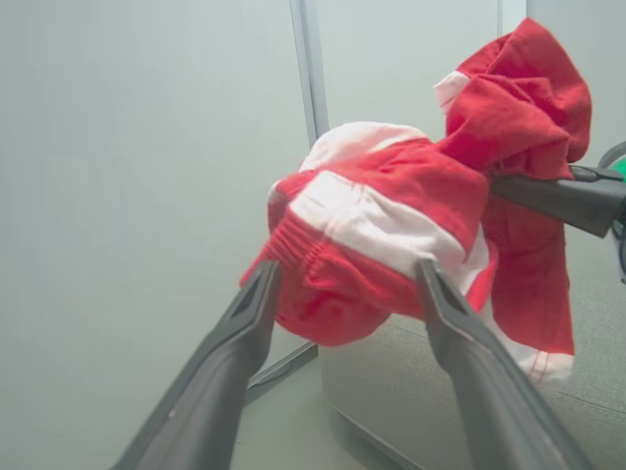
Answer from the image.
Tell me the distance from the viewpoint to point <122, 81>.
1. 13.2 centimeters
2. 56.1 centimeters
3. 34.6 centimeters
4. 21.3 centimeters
2.
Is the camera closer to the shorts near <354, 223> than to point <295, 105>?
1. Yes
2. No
1.
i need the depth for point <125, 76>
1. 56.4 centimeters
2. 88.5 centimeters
1.
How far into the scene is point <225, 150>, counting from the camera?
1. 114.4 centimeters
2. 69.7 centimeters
2.
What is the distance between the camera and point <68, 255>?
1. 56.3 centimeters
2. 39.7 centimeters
1.
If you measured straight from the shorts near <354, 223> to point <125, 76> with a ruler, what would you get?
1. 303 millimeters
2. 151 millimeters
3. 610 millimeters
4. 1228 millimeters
3.
